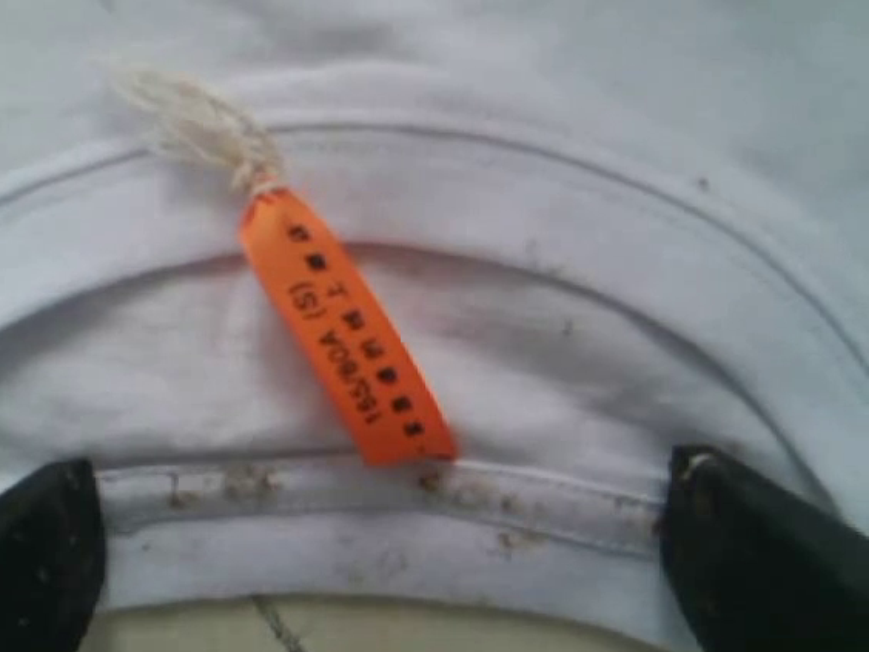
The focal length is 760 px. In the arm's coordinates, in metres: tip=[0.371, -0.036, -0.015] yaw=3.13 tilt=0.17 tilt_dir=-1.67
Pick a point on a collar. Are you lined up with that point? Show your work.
Collar: pixel (392, 503)
Spot straight below the gripper: (383, 510)
Error right in the picture ~ 0.001 m
Error up in the picture ~ 0.002 m
Picture right, in the arm's axes = (cos(yaw), sin(yaw)) = (cos(3.13), sin(3.13)) = (-1.000, 0.012)
Picture up, in the arm's axes = (-sin(yaw), cos(yaw)) = (-0.012, -1.000)
Move = error right * picture right + error up * picture up = 0.001 * (-1.000, 0.012) + 0.002 * (-0.012, -1.000) = (-0.001, -0.002) m
Goal = tip + move = (0.371, -0.036) + (-0.001, -0.002) = (0.370, -0.038) m
Distance to move = sqrt((-0.001)**2 + (-0.002)**2) = 0.002 m
Lined up (within 0.02 m)? 0.002 < 0.02, so yes
